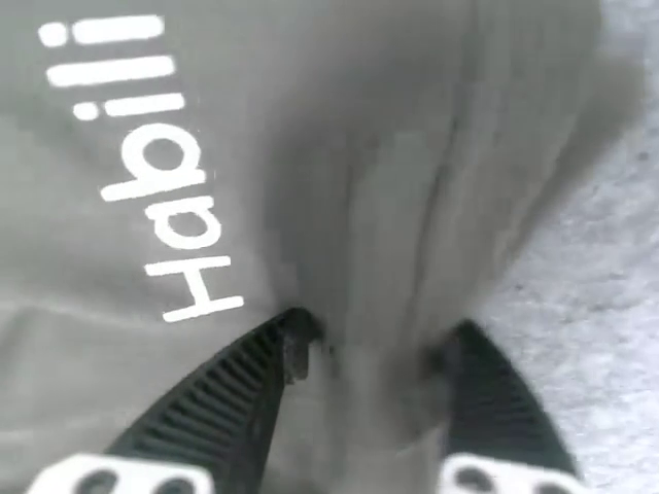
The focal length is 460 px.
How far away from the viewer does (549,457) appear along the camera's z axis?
0.266 feet

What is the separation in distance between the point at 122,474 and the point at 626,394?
12.6cm

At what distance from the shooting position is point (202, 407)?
0.305 ft

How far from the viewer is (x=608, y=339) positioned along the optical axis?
0.12 meters

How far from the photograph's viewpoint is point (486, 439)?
8.5 cm

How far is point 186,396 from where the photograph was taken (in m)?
0.10

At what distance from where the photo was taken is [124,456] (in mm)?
80

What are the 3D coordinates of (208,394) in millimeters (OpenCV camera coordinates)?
(-27, 31, 97)

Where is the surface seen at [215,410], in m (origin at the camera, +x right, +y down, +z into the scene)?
(-0.025, 0.033, 0.093)

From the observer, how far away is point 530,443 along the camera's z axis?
84 millimetres

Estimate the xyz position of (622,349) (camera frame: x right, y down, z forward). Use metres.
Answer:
(0.073, 0.026, 0.120)

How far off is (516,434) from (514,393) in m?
0.01

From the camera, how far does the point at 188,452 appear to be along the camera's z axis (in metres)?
0.08

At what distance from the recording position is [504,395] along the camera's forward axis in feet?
0.31

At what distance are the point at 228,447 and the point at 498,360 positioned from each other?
61 millimetres
